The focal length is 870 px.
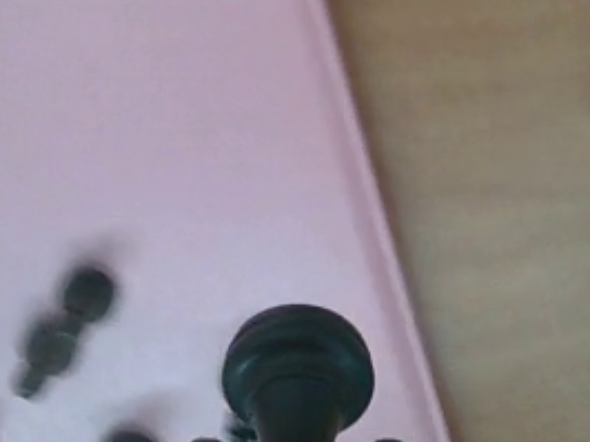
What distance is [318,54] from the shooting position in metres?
0.213

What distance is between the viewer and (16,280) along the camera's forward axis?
0.235m

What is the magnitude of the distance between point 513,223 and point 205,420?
0.102m

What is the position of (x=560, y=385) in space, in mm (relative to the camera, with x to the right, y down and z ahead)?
(74, 46, 245)

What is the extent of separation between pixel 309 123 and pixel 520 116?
53 millimetres

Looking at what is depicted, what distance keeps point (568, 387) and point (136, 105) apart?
0.464 feet

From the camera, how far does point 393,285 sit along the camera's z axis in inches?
9.17

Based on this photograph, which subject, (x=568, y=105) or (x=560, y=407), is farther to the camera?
(x=560, y=407)

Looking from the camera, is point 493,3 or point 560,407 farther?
point 560,407

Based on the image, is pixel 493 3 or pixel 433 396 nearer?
pixel 493 3

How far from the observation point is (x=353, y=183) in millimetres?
224

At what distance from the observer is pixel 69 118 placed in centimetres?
21.9

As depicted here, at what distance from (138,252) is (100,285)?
13 mm

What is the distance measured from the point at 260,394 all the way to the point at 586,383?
16.4 centimetres

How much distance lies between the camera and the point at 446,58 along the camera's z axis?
214mm

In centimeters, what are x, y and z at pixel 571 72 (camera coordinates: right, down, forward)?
(6.9, -3.7, 21.5)

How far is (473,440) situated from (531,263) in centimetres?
5.6

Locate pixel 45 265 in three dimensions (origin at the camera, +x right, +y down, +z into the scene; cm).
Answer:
(-6.7, 1.2, 23.3)

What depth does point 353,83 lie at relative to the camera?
21.7cm

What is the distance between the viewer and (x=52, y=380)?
24.6cm

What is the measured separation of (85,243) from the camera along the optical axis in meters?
0.231
